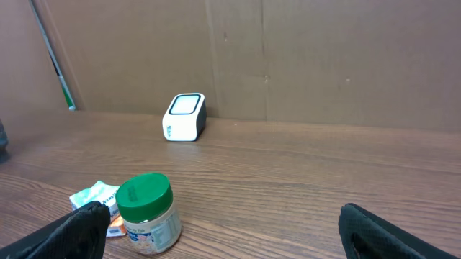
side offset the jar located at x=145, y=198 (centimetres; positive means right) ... -9.7
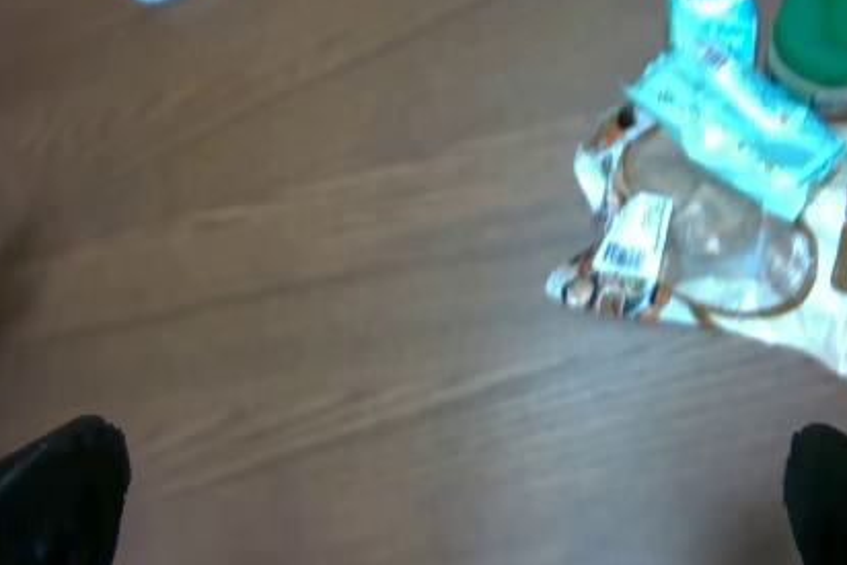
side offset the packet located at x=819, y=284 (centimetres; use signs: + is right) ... 19.7
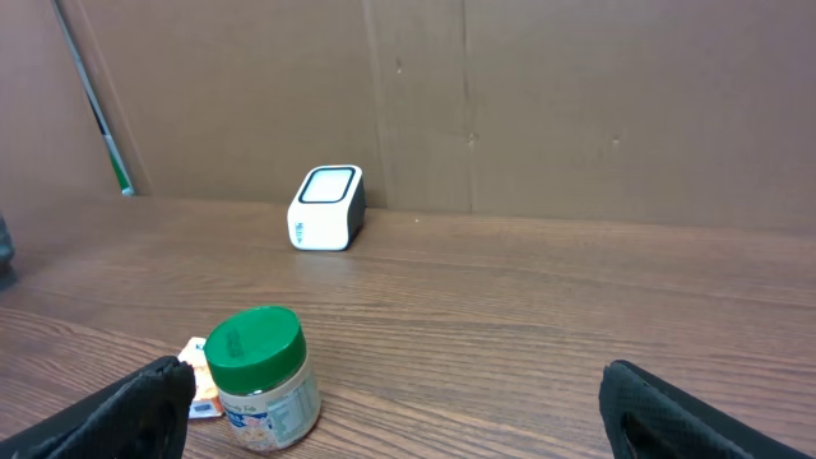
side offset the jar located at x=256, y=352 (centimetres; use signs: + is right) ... -9.7
